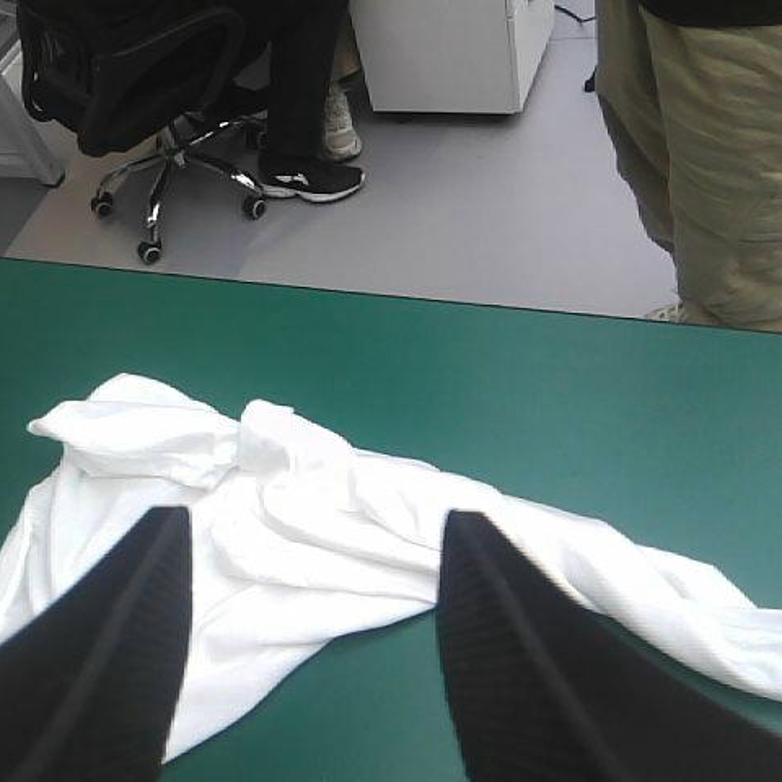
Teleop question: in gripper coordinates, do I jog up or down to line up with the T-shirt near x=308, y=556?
Down
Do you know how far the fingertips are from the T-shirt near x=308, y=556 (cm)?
Approximately 42.5 centimeters
